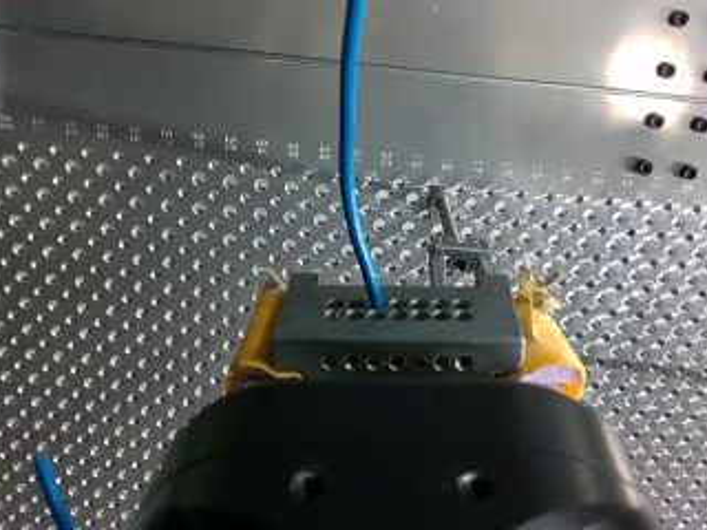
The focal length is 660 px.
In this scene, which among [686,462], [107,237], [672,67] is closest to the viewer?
[672,67]

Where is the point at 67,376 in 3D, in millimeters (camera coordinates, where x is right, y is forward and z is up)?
(-207, 497, -81)

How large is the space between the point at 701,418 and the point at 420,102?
32.0 cm

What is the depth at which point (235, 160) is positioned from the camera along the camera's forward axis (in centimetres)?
43.3

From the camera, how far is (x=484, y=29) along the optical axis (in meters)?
0.397

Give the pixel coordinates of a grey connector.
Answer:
(394,343)

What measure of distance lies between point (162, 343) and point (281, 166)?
0.518 ft

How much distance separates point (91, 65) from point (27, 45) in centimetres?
3.8

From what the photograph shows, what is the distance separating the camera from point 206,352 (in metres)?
0.484

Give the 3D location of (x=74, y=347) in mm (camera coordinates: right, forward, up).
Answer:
(-200, 490, -60)

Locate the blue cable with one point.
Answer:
(350,166)

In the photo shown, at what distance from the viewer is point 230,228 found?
450 mm

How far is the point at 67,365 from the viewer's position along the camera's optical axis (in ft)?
1.618

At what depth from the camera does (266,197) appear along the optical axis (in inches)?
17.36

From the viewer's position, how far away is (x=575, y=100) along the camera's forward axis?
409 mm

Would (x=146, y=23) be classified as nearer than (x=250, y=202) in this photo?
Yes

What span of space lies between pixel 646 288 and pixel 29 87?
42.3 centimetres

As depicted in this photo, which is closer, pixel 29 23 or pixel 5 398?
pixel 29 23

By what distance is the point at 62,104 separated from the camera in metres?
0.426
